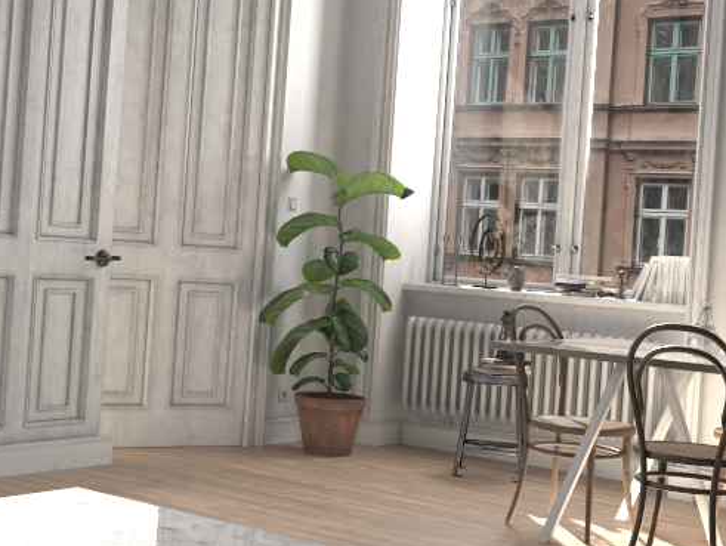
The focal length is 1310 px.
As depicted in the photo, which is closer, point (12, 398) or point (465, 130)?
point (12, 398)

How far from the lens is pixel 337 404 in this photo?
6964 mm

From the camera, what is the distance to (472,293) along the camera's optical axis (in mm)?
7439

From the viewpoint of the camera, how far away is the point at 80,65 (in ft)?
19.9

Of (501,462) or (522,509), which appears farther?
(501,462)

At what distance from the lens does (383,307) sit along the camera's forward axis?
714 cm

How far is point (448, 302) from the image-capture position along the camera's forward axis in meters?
7.60

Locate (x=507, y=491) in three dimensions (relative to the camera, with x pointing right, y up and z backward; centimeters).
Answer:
(69, -105, -636)

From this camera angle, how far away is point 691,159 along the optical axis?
7061 mm

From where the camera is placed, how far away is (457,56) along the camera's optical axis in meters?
7.89

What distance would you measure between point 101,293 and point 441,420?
231cm

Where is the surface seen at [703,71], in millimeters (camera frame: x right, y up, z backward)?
(1659, 984, -6492)

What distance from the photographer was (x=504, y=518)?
5.68 m

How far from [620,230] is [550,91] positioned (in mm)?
908

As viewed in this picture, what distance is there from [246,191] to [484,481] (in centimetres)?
199

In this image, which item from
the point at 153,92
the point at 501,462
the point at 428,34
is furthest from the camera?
the point at 428,34

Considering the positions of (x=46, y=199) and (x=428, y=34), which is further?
(x=428, y=34)

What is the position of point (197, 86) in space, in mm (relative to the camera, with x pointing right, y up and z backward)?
(-884, 995, -6944)

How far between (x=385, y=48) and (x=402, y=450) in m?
2.30

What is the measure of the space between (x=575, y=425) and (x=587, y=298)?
1.71 m

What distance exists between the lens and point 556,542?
17.3 feet

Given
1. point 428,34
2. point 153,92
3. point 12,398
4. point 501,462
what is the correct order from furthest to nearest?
point 428,34 > point 501,462 > point 153,92 > point 12,398

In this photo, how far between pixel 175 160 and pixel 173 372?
1124mm
